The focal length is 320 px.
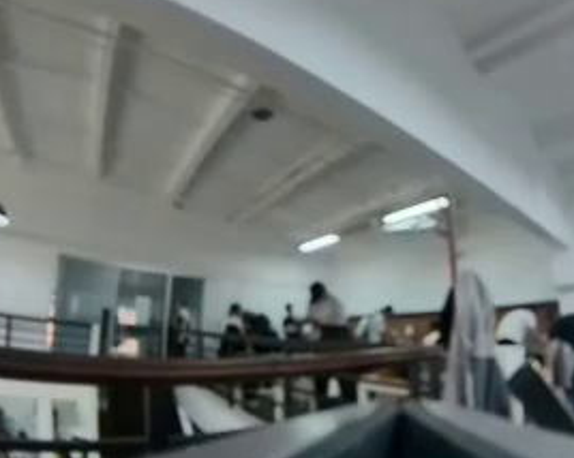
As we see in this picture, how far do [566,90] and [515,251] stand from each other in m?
2.809

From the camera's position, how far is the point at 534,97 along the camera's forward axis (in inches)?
106.00

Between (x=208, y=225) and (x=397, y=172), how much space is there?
378.0cm

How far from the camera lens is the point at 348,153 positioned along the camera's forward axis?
403.0 cm

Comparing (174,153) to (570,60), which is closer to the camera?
(570,60)

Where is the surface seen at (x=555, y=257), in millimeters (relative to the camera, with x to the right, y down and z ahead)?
(3792, 397, 3528)

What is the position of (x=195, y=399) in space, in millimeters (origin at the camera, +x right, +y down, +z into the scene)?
(-1323, 2237, 4186)

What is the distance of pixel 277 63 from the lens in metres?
1.329

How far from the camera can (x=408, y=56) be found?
73.52 inches

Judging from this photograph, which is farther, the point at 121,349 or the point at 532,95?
the point at 121,349

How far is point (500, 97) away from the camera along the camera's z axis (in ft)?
8.763

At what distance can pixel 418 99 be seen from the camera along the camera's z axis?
5.930 ft

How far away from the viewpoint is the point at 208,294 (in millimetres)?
6188

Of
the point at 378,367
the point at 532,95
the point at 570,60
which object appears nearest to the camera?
the point at 378,367

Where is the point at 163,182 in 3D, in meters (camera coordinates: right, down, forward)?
(-2.177, -0.800, 5.865)

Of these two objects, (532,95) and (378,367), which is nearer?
(378,367)

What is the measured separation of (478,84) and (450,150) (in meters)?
1.162

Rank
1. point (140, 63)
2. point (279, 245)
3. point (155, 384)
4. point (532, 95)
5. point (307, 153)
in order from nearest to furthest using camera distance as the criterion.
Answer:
point (155, 384) → point (532, 95) → point (140, 63) → point (307, 153) → point (279, 245)

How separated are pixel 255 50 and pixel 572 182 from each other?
498.8 centimetres

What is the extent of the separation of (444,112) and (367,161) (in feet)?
7.745

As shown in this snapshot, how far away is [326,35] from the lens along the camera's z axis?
4.869 feet

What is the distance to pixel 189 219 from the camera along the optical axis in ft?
20.976

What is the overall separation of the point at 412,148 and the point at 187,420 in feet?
16.051
